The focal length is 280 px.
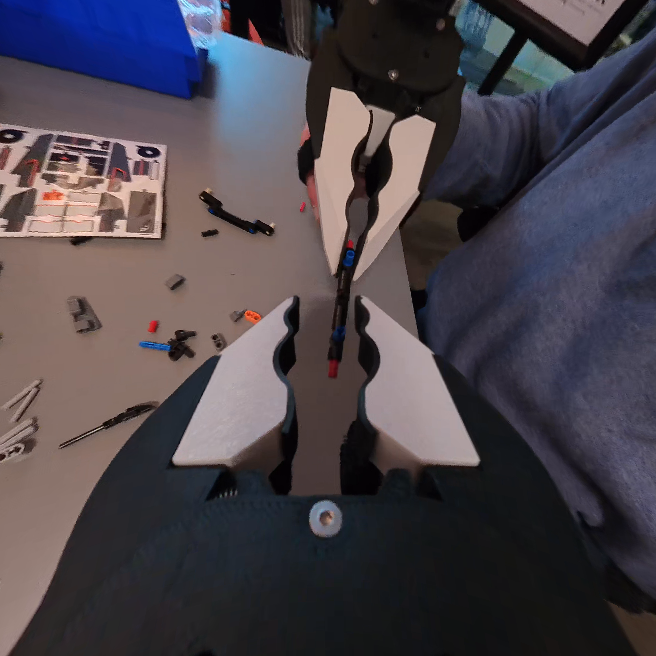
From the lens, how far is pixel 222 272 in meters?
0.282

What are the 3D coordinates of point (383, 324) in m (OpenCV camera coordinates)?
(0.022, -0.001, 0.110)

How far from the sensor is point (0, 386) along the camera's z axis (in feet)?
0.645

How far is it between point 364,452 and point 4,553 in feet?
0.796

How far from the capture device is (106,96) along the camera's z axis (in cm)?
34.1

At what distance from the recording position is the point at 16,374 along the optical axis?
20.2 centimetres

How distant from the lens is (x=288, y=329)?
106 mm

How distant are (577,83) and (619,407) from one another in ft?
1.103

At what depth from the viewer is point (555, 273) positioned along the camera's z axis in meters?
0.230

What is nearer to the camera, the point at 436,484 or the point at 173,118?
the point at 436,484

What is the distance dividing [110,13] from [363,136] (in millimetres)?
367

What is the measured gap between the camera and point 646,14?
154.5 centimetres

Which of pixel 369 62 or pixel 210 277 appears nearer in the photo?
pixel 369 62

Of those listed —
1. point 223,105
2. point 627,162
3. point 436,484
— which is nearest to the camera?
point 436,484

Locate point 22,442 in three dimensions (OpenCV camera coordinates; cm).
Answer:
(-20.7, 7.8, 18.7)

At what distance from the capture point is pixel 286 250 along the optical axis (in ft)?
1.039

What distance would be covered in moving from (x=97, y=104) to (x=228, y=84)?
182 mm

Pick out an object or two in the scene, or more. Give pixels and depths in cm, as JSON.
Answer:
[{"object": "thin black lego beam", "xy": [340, 309], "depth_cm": 14.9}, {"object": "grey table", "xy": [248, 117], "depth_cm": 39.8}, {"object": "sticker sheet", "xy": [78, 184], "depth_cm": 27.5}, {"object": "black beam assembly", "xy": [236, 218], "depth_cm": 30.5}]
